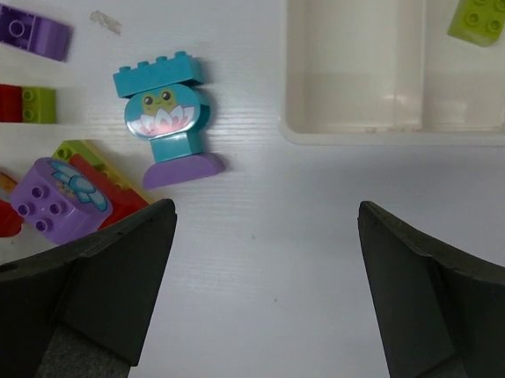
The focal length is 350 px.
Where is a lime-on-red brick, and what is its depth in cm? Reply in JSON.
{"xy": [5, 97], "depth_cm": 27.7}
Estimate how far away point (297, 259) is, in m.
0.309
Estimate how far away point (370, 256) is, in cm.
13.0
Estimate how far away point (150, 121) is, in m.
0.274
